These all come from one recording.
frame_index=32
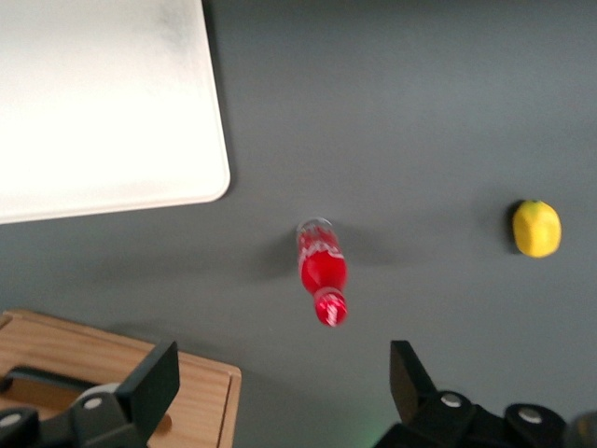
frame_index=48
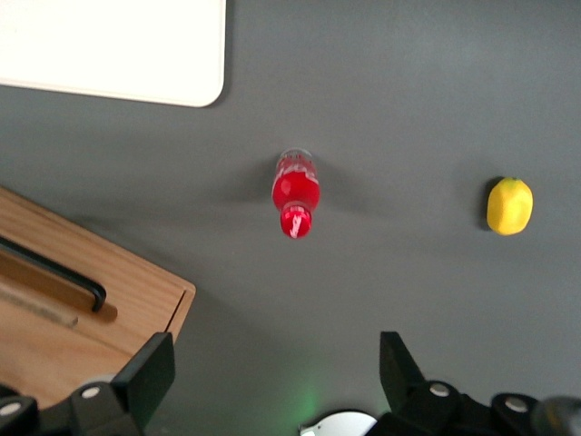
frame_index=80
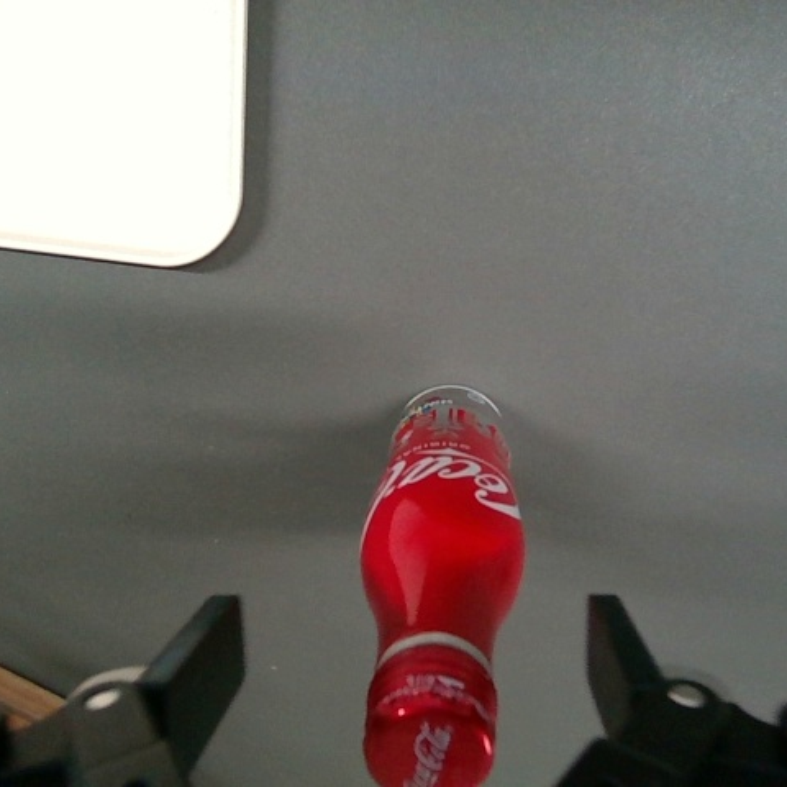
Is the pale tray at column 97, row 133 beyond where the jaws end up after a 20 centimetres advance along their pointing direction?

no

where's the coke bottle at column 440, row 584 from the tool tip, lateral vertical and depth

right: 0.8 centimetres, up: 0.5 centimetres, forward: 0.4 centimetres

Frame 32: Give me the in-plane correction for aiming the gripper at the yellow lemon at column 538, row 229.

right: 31.1 centimetres, up: 0.8 centimetres

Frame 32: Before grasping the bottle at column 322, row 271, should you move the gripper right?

yes

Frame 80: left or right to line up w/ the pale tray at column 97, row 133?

left

